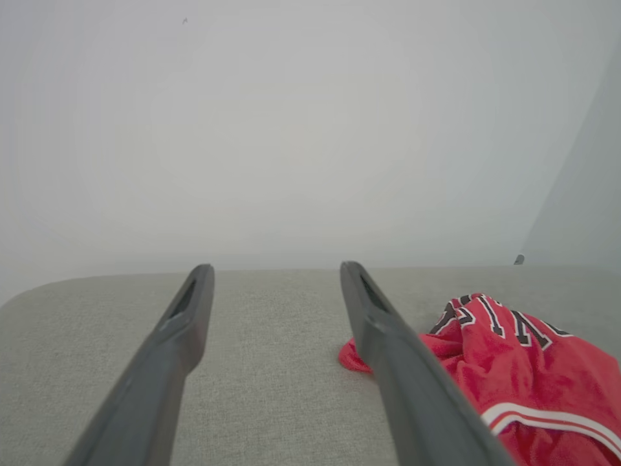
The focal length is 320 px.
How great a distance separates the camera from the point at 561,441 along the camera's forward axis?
25.8 cm

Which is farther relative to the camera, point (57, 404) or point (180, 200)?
point (180, 200)

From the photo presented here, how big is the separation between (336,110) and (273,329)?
1.227 feet

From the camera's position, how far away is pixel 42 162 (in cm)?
45.8

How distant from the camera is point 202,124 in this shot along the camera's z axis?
497mm

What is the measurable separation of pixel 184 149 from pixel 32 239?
31.8 cm

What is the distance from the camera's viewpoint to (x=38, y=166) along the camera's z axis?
1.508 ft

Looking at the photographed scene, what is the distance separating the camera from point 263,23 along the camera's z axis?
45.6 centimetres

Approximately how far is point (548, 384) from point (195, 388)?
320mm

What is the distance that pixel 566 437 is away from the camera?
10.19 inches

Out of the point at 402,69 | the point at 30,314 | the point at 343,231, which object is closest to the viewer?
the point at 30,314

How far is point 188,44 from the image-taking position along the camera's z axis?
442 millimetres

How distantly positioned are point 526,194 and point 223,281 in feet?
2.246

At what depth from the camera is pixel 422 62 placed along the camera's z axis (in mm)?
545

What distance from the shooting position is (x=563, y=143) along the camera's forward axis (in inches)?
27.65

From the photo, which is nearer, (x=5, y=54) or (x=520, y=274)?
(x=5, y=54)

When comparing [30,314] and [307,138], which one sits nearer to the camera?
[30,314]

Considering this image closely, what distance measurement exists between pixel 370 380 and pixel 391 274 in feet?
0.723

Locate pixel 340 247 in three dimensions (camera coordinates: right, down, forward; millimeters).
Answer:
(61, 31, 678)

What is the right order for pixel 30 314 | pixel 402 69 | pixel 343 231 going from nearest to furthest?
pixel 30 314
pixel 402 69
pixel 343 231

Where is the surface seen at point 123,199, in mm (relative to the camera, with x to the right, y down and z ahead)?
(-324, -57, 519)

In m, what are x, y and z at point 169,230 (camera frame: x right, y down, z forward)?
(-0.260, -0.004, 0.566)
